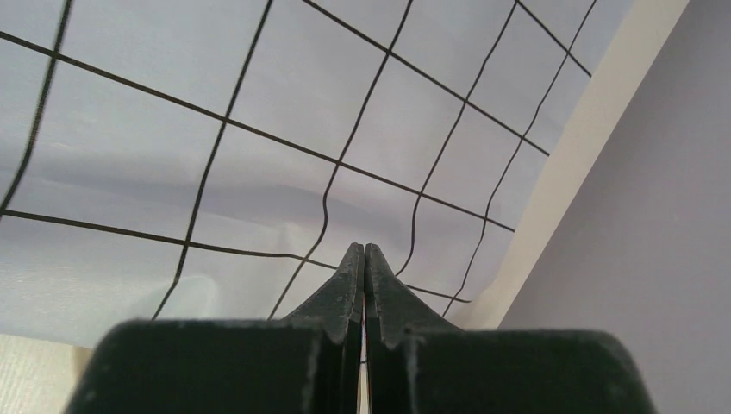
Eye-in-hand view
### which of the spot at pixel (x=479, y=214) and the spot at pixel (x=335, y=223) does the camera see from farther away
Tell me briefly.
The spot at pixel (x=479, y=214), by depth.

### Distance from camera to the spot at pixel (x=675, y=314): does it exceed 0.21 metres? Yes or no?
yes

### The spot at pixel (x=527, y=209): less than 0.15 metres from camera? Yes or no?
no

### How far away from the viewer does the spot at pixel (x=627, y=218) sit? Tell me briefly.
0.422 metres or so.

